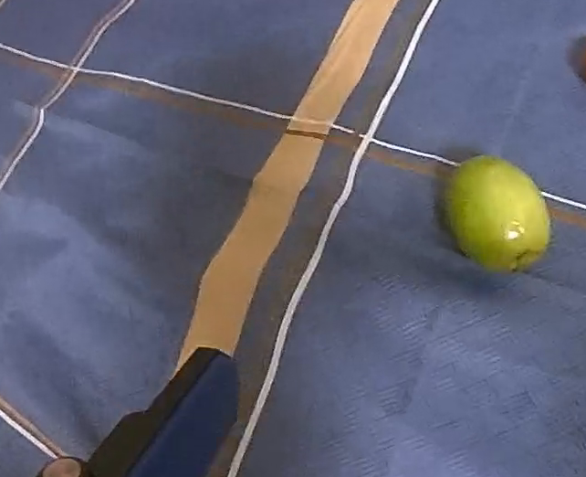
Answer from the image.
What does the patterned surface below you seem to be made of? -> Cloth or textured paper
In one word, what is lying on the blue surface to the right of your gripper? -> Fruit
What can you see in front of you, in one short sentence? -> I see a shiny green fruit on a blue tablecloth with white and tan stripes, part of my gripper, and a bit of something dark at the right edge.
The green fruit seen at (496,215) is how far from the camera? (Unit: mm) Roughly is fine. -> About 199 mm from the camera.
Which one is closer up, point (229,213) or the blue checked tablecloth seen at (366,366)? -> The blue checked tablecloth seen at (366,366), it seems.
